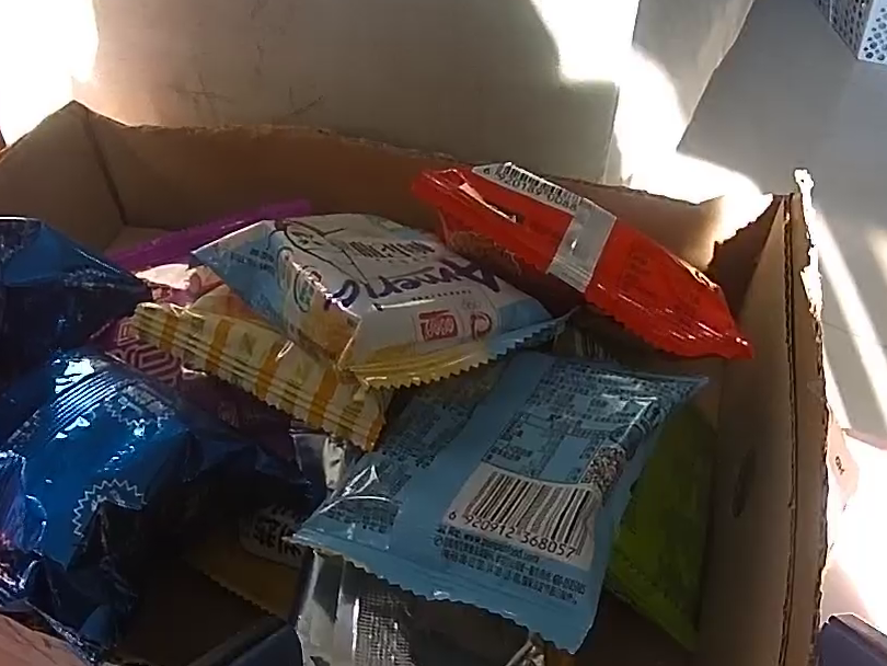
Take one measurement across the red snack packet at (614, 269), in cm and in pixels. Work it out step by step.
Actual size ≈ 9.3 cm
Endpoints: (420, 175), (740, 330)
Size in pixels = √((740 - 420)² + (330 - 175)²) = 356 px
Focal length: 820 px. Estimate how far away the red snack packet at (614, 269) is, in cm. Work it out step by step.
Distance from the camera = focal length · actual size / size in pixels = 820 · 9.3 / 356 = 21.4 cm
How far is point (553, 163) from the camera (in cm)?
28.6
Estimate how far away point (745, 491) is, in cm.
21.8
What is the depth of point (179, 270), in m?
0.246
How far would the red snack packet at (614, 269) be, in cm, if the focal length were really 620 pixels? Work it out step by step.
Distance from the camera = focal length · actual size / size in pixels = 620 · 9.3 / 356 = 16.2 cm
